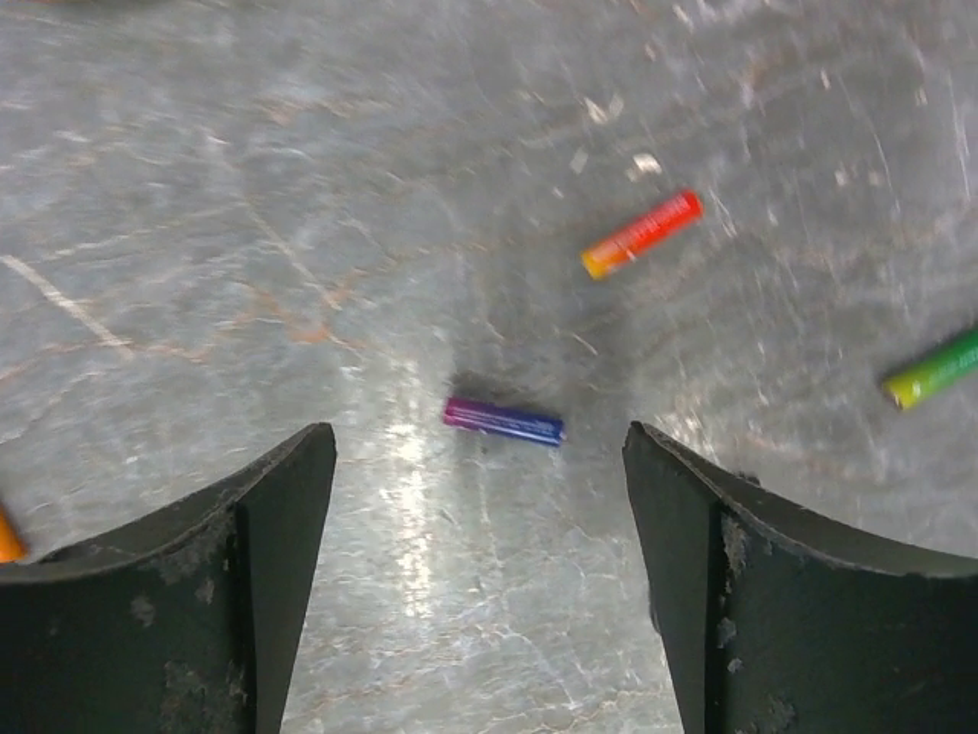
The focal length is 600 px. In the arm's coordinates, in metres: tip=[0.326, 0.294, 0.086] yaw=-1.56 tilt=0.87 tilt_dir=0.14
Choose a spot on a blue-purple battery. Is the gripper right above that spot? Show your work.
Blue-purple battery: at (503, 421)
Where the gripper would land: (506, 415)
Gap right in the image ~ -0.001 m
Gap up in the image ~ -0.002 m
Image right, in the arm's axes = (cos(yaw), sin(yaw)) = (cos(-1.56), sin(-1.56)) = (0.011, -1.000)
Image up, in the arm's axes = (-sin(yaw), cos(yaw)) = (1.000, 0.011)
Move = gap right * image right + gap up * image up = -0.001 * (0.011, -1.000) + (-0.002) * (1.000, 0.011) = (-0.002, 0.001) m
Target = tip + move = (0.326, 0.294) + (-0.002, 0.001) = (0.324, 0.295) m
Length of the move = sqrt((-0.002)**2 + 0.001**2) = 0.002 m
Lined up (within 0.02 m)? 0.002 < 0.02, so yes
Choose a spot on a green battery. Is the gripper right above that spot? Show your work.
Green battery: at (935, 369)
Where the gripper would land: (506, 415)
Gap right in the image ~ 0.140 m
Gap up in the image ~ 0.015 m
Image right, in the arm's axes = (cos(yaw), sin(yaw)) = (cos(-1.56), sin(-1.56)) = (0.011, -1.000)
Image up, in the arm's axes = (-sin(yaw), cos(yaw)) = (1.000, 0.011)
Move = gap right * image right + gap up * image up = 0.140 * (0.011, -1.000) + 0.015 * (1.000, 0.011) = (0.017, -0.140) m
Target = tip + move = (0.326, 0.294) + (0.017, -0.140) = (0.343, 0.154) m
Length of the move = sqrt(0.017**2 + (-0.140)**2) = 0.141 m
Lined up (within 0.02 m)? 0.141 >= 0.02, so no
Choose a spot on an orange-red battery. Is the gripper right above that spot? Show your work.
Orange-red battery: at (642, 233)
Where the gripper would land: (506, 415)
Gap right in the image ~ 0.047 m
Gap up in the image ~ 0.061 m
Image right, in the arm's axes = (cos(yaw), sin(yaw)) = (cos(-1.56), sin(-1.56)) = (0.011, -1.000)
Image up, in the arm's axes = (-sin(yaw), cos(yaw)) = (1.000, 0.011)
Move = gap right * image right + gap up * image up = 0.047 * (0.011, -1.000) + 0.061 * (1.000, 0.011) = (0.062, -0.046) m
Target = tip + move = (0.326, 0.294) + (0.062, -0.046) = (0.388, 0.248) m
Length of the move = sqrt(0.062**2 + (-0.046)**2) = 0.077 m
Lined up (within 0.02 m)? 0.077 >= 0.02, so no
